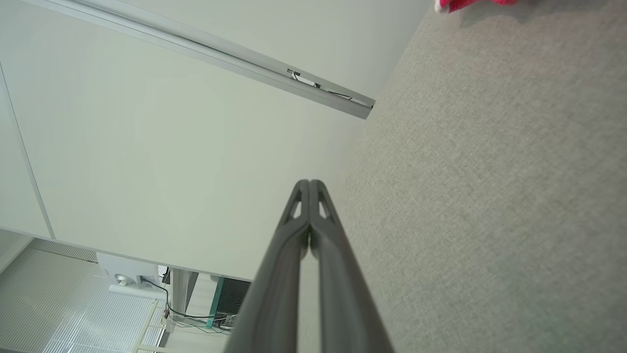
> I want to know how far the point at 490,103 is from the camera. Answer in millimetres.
That's 169 mm.
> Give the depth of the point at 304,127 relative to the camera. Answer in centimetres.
Close to 71.5 cm.
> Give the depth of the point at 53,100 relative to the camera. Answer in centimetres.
That's 65.7 cm.
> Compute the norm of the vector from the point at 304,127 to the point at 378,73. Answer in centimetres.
Around 25.2 cm, point to point.
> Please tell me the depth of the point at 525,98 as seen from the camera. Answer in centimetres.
About 14.5 cm.
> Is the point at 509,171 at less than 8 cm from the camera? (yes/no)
no
